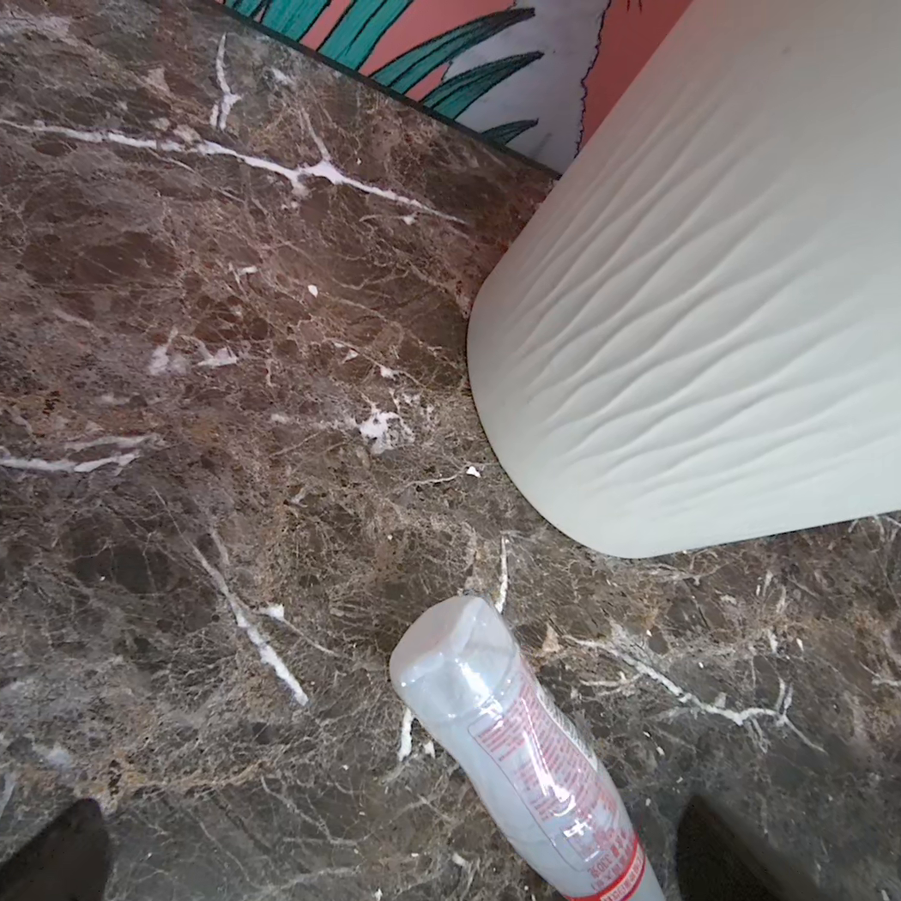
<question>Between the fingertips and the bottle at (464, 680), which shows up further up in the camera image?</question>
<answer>The bottle at (464, 680).</answer>
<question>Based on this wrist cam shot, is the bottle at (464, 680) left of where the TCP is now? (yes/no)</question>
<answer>No.</answer>
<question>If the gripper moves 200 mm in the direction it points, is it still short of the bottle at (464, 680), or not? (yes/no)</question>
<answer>No.</answer>
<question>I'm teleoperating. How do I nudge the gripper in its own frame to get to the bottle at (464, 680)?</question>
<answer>Right: 31 mm, down: 81 mm, forward: 118 mm.</answer>
